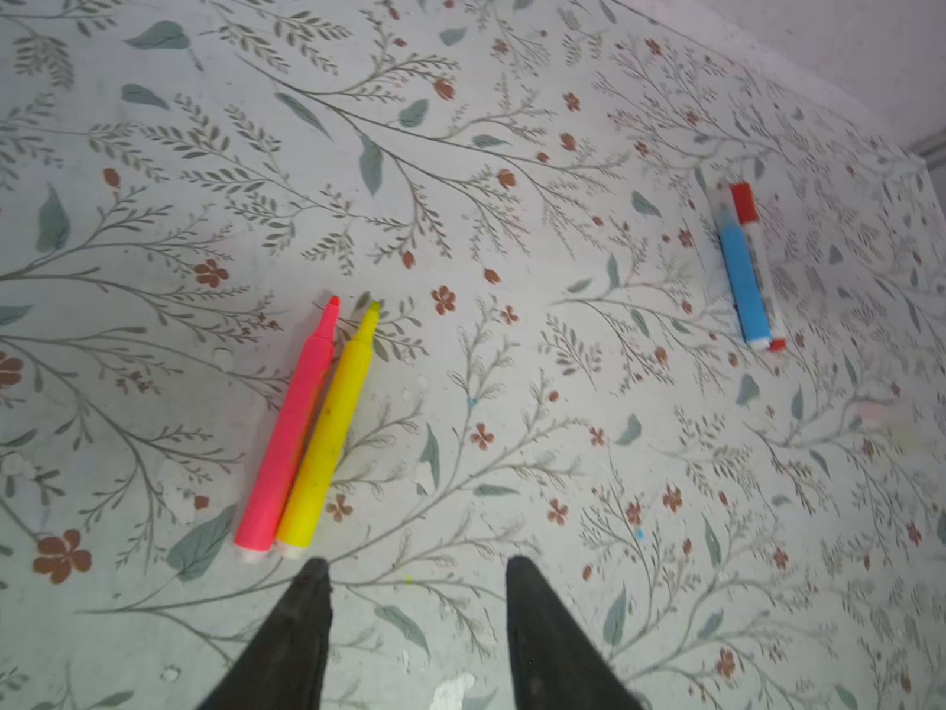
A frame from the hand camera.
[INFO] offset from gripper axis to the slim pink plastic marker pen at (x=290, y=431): left by 6.0 centimetres / down by 2.7 centimetres
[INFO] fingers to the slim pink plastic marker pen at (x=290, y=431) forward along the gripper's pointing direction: 9.0 centimetres
